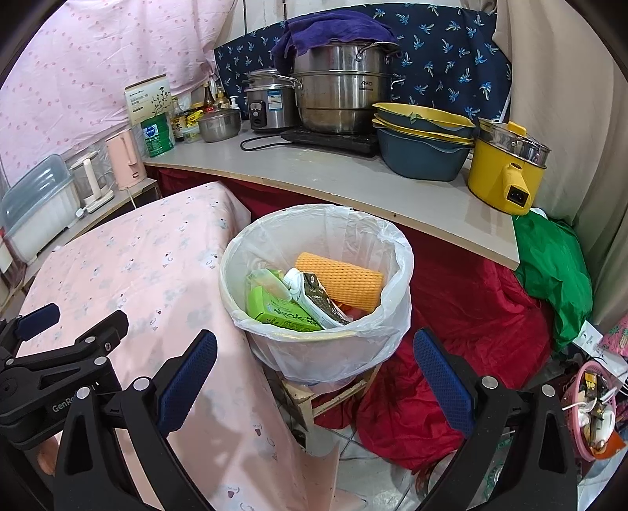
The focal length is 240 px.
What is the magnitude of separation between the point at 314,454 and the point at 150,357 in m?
0.761

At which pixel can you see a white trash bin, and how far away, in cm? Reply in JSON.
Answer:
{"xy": [314, 346], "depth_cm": 23.6}

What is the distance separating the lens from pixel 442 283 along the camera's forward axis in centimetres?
48.7

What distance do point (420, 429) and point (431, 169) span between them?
28.14 inches

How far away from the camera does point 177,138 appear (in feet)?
3.172

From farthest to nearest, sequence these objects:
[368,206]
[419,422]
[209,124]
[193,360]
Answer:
[209,124] > [419,422] > [368,206] > [193,360]

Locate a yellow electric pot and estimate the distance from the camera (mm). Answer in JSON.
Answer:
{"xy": [506, 165], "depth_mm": 307}

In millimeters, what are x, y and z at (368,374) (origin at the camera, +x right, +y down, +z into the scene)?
(153, 319, 644)

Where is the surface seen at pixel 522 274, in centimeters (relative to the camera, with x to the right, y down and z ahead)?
(46.1, 2.3, 39.8)

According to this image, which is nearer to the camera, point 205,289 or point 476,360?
point 205,289

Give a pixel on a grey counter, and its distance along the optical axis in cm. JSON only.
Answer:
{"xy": [314, 173], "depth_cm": 47.7}

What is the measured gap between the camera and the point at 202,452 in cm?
14.7

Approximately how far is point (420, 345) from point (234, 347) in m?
0.197

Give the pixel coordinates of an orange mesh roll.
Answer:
(342, 283)

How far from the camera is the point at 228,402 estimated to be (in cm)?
18.5

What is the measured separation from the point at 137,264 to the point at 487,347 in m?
0.794

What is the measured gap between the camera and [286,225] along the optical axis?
40.0cm

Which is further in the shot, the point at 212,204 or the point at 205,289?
the point at 212,204

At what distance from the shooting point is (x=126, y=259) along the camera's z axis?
0.353m

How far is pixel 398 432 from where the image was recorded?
0.593 meters

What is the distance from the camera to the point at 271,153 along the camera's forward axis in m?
0.606

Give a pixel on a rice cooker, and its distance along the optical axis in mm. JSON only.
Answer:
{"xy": [267, 102], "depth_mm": 698}
